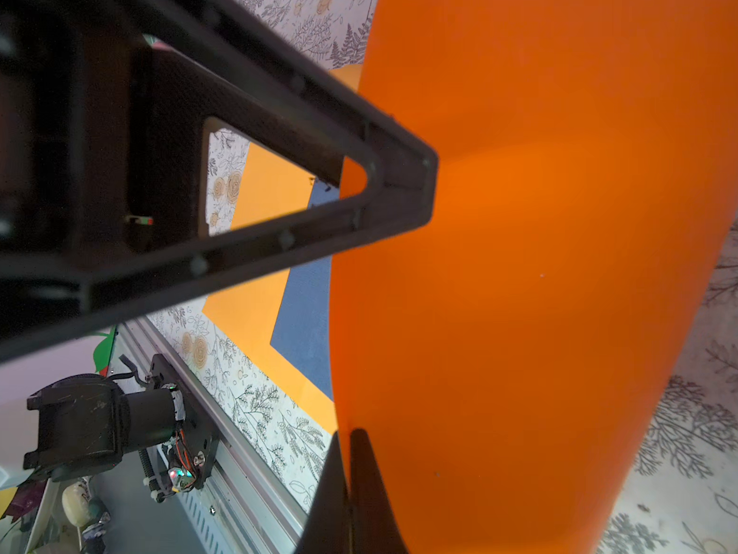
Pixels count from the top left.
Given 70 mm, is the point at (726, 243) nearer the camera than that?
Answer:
no
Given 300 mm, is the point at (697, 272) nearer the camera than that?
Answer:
yes
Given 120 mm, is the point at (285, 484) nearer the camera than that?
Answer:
no
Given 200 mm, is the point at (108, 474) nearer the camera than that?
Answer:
no
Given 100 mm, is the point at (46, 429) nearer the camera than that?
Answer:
no
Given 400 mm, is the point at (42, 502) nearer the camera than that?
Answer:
no
